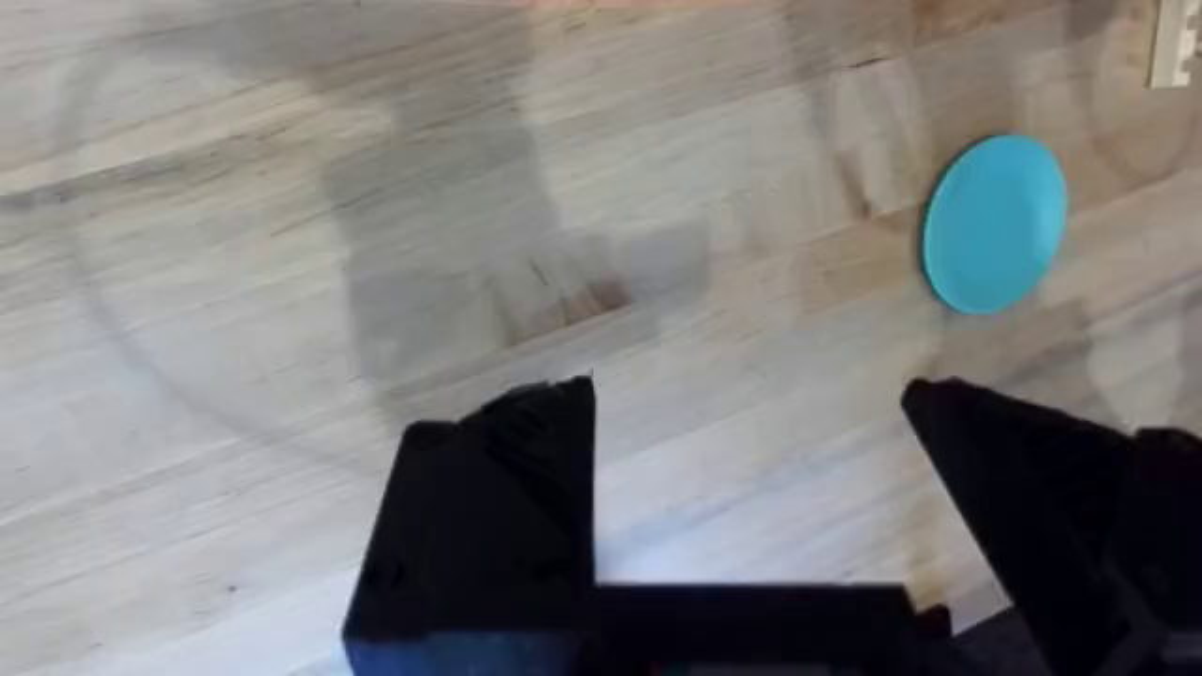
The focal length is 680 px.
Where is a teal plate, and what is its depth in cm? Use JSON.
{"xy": [1000, 203], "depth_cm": 44.6}
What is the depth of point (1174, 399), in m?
0.562
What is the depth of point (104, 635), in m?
0.348
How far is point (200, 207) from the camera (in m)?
0.313
